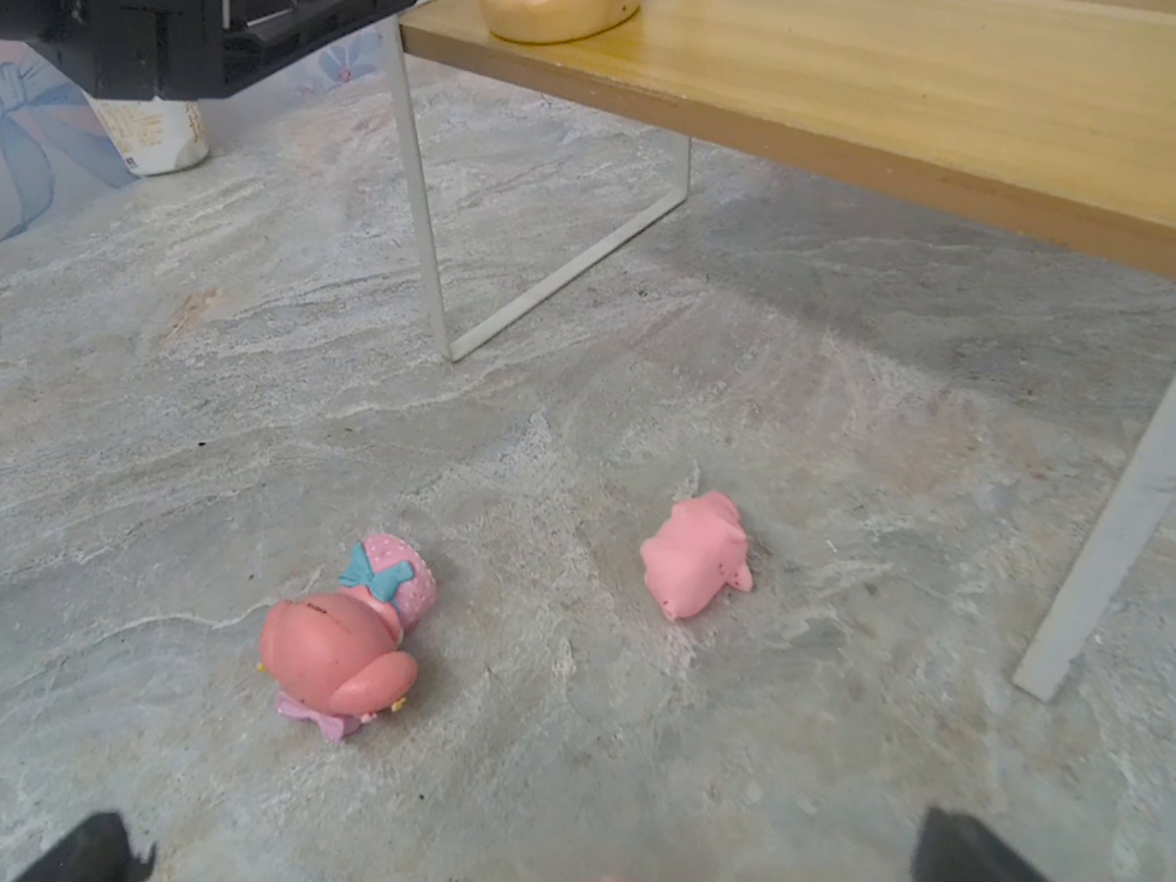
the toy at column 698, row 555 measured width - 3.9 cm
